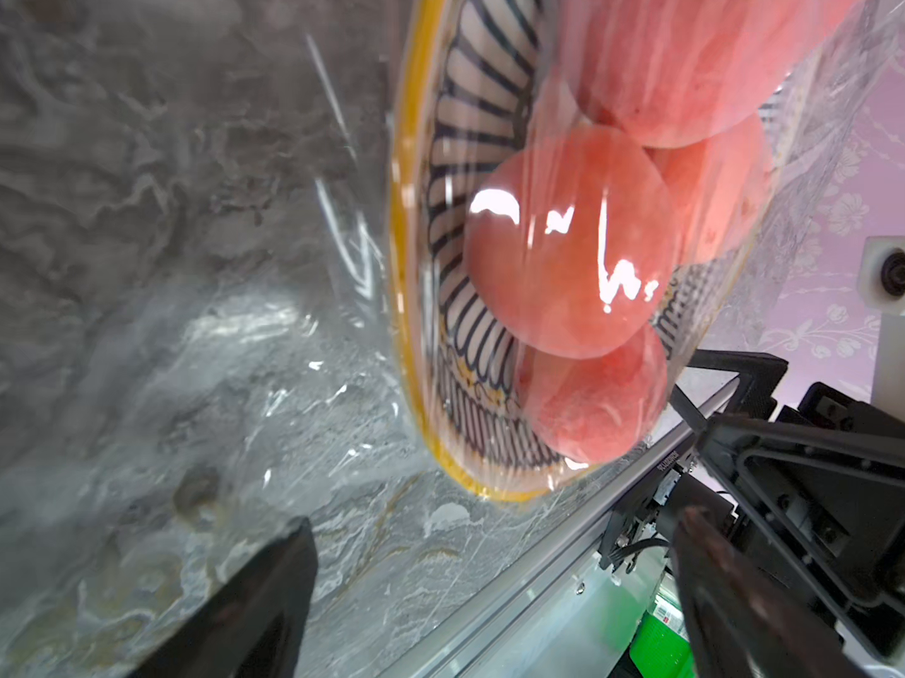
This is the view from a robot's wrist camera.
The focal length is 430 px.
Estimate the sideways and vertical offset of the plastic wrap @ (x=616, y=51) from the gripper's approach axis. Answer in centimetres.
You'd move 2 centimetres right and 9 centimetres up.
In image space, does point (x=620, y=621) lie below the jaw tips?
Yes.
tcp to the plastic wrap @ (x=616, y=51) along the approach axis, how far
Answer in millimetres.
32 millimetres forward.
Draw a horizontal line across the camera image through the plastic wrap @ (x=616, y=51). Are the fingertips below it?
Yes.
